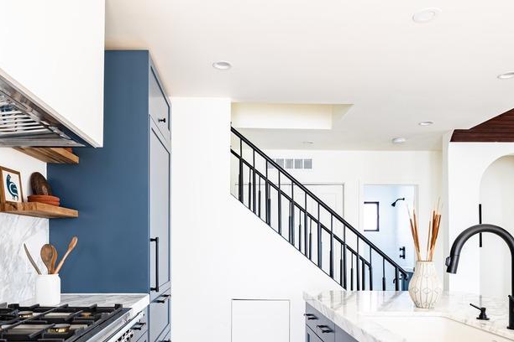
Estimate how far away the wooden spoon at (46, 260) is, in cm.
244.5
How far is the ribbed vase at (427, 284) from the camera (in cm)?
220.9
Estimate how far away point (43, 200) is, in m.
2.59
